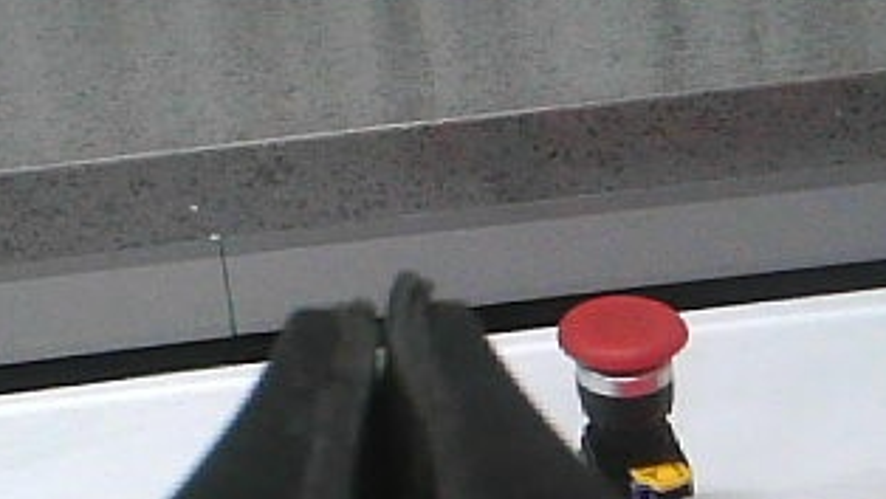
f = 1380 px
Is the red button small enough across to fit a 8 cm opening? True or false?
true
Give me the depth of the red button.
about 41.8 cm
